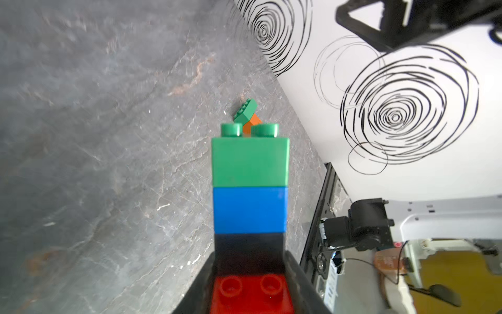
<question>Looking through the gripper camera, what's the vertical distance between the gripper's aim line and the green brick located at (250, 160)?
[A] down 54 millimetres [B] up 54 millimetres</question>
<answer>[B] up 54 millimetres</answer>
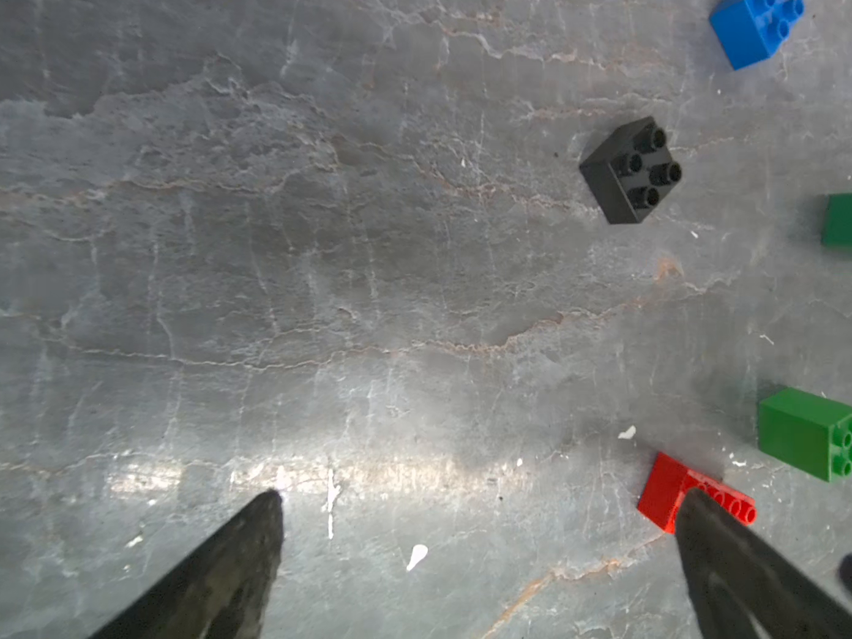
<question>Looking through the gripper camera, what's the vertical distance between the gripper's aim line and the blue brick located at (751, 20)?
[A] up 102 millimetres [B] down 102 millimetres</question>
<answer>[A] up 102 millimetres</answer>
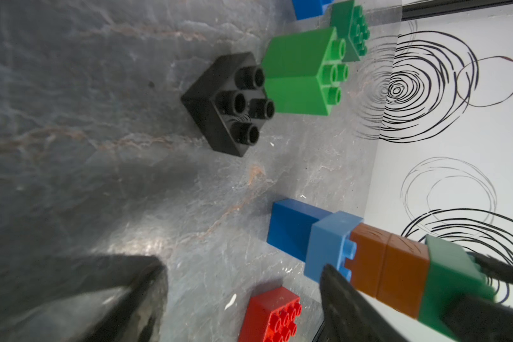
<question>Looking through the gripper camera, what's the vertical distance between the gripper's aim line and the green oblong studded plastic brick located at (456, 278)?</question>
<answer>down 10 millimetres</answer>
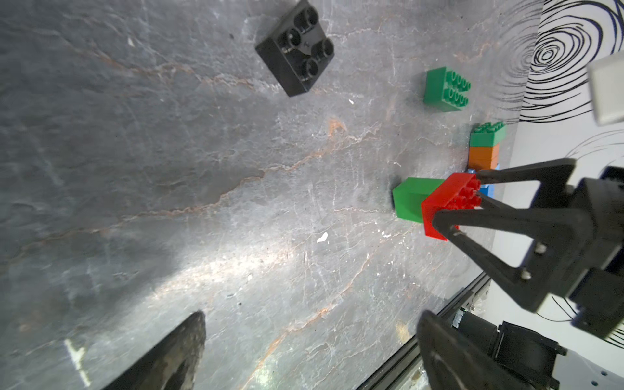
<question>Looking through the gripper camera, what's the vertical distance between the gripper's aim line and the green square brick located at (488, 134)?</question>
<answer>up 19 millimetres</answer>
